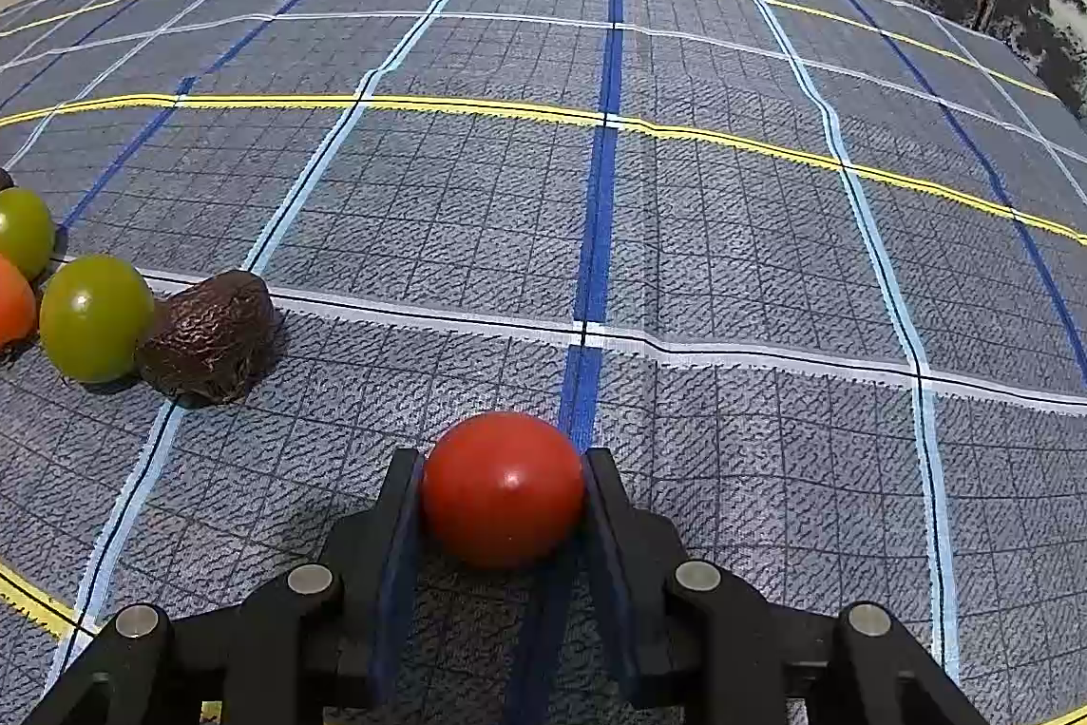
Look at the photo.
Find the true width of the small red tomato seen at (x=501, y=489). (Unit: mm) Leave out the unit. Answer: 31
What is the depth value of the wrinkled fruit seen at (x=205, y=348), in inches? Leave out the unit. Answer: 4.9
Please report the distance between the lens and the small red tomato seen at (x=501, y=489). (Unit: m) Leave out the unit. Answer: 0.100
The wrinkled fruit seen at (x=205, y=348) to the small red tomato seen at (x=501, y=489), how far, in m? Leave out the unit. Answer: 0.077
